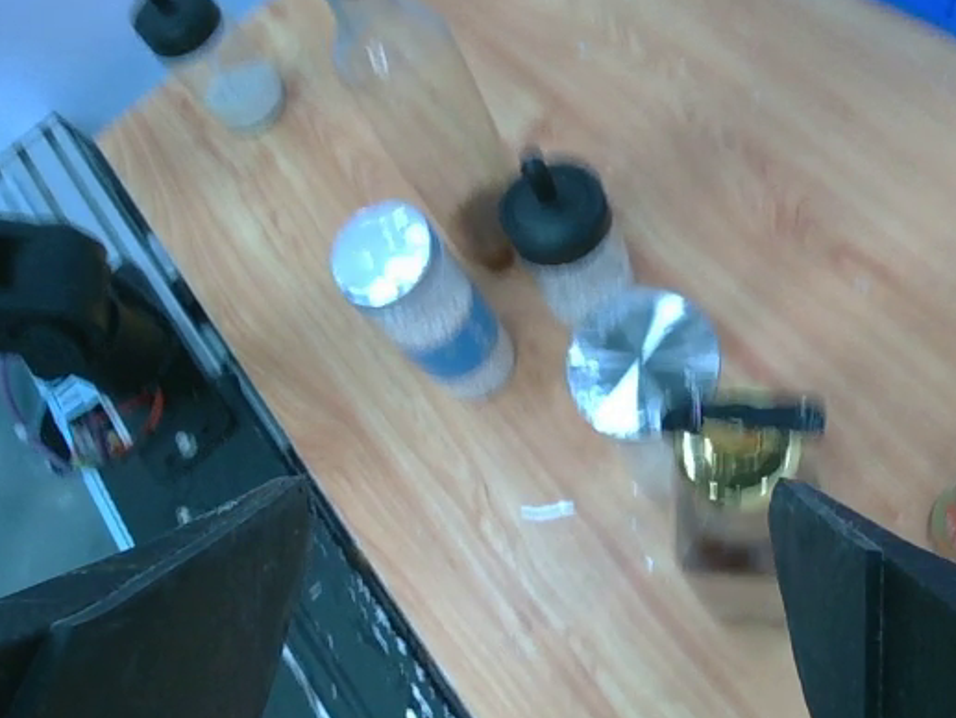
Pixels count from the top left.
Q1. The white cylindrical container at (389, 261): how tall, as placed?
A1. It stands 15.0 cm high.

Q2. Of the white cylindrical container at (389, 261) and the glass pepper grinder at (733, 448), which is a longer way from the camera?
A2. Farther: the white cylindrical container

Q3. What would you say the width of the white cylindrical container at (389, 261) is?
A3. Somewhere near 5.5 cm.

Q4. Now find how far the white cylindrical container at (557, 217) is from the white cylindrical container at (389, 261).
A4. About 9.6 cm, straight-line.

